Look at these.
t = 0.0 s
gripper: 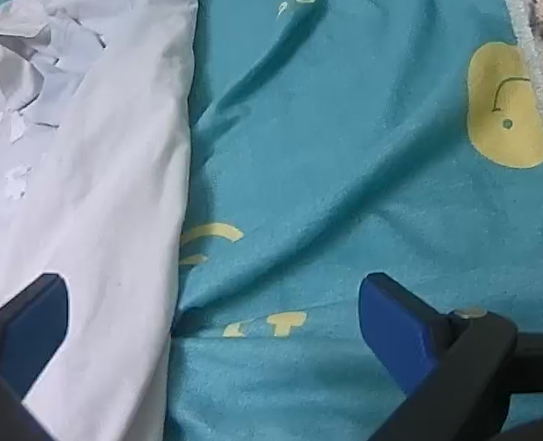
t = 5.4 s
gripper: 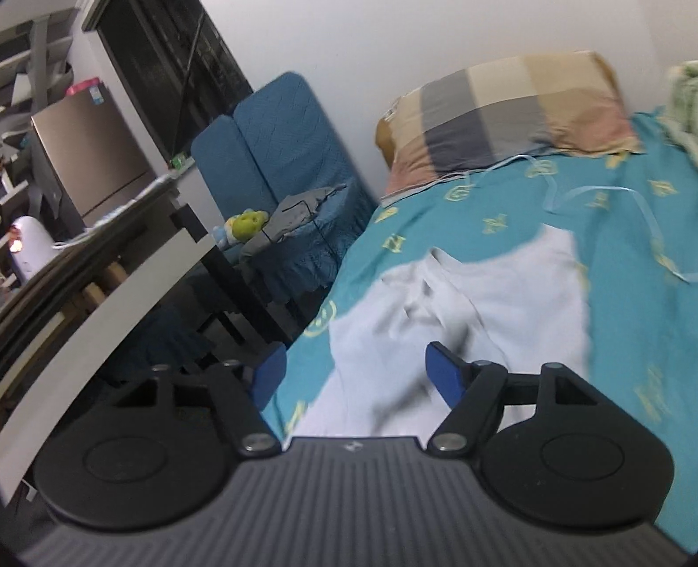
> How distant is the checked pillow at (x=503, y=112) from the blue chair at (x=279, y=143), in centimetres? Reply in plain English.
Between the blue chair at (x=279, y=143) and the checked pillow at (x=503, y=112), the distance is 88.5 centimeters.
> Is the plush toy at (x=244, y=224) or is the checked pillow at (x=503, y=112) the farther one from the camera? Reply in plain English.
When the plush toy at (x=244, y=224) and the checked pillow at (x=503, y=112) are compared by camera distance, the farther is the plush toy.
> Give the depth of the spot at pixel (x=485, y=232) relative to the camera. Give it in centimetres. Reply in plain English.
The distance between the lens and the spot at pixel (x=485, y=232) is 51.8 centimeters.
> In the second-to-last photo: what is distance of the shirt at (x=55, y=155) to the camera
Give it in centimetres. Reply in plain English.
From where the picture was taken, the shirt at (x=55, y=155) is about 34.2 centimeters away.
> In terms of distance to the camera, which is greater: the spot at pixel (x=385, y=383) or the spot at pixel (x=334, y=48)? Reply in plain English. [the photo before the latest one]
Of the spot at pixel (x=385, y=383) and the spot at pixel (x=334, y=48), the one farther from the camera is the spot at pixel (x=334, y=48).
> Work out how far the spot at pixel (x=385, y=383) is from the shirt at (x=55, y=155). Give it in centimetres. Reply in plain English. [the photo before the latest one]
The spot at pixel (x=385, y=383) and the shirt at (x=55, y=155) are 22.6 centimeters apart.
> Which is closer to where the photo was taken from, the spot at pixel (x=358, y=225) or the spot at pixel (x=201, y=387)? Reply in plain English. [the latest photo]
In the comparison between the spot at pixel (x=358, y=225) and the spot at pixel (x=201, y=387), the closer to the camera is the spot at pixel (x=201, y=387).
